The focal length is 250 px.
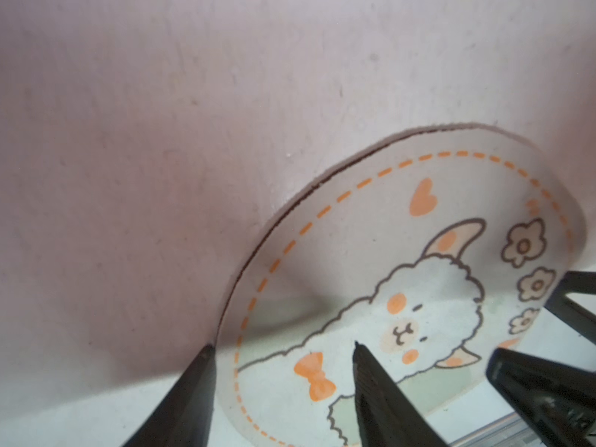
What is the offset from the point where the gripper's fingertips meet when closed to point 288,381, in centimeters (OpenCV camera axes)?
(0.2, 1.8, 1.9)

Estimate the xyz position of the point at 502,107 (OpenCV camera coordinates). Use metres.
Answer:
(0.071, -0.038, 0.093)

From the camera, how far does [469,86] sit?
8.5 centimetres

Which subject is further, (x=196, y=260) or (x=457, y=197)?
(x=457, y=197)

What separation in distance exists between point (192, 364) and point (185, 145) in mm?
66

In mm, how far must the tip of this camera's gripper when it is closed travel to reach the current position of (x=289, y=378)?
25

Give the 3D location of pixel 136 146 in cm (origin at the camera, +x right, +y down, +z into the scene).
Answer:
(-4.0, -1.8, 5.9)

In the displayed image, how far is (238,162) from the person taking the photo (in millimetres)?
69

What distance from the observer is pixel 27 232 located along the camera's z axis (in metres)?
0.058

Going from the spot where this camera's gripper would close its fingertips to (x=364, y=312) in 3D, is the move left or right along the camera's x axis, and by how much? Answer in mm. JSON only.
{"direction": "right", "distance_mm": 36}

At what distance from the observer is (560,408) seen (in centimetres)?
9.3

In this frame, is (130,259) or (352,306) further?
(352,306)

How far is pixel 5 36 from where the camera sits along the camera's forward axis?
4.4cm

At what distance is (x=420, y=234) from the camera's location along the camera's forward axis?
105mm

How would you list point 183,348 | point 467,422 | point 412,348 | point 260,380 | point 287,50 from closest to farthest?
point 287,50
point 183,348
point 260,380
point 412,348
point 467,422

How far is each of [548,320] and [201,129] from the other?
244mm

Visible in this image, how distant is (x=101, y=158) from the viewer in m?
0.057

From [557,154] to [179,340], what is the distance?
16.8cm

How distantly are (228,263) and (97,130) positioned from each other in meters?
0.048

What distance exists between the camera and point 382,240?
10.0 centimetres

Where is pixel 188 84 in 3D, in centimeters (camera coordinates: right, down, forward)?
(-2.6, -3.1, 5.7)

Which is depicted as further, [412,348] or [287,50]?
[412,348]

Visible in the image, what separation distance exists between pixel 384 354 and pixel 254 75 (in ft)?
0.433

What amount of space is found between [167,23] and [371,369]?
0.338 feet

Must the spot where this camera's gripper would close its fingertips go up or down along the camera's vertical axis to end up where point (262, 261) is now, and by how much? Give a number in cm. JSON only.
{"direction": "up", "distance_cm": 3.7}

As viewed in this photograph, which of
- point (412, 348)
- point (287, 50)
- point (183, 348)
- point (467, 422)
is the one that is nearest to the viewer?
point (287, 50)

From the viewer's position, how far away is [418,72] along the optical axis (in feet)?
0.250
